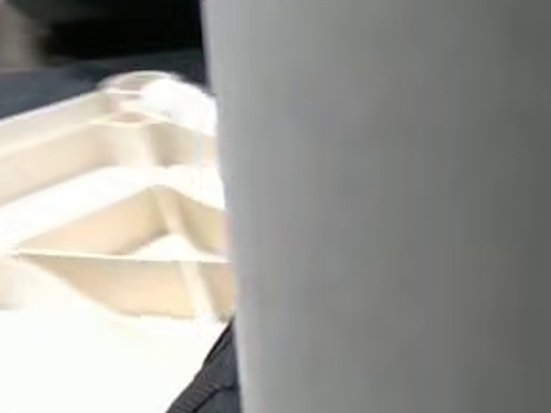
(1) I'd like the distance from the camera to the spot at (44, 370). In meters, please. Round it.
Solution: ~0.31 meters.
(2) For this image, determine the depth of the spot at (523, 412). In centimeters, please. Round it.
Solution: ~5 centimeters.
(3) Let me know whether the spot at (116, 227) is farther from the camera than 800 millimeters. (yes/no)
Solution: No.
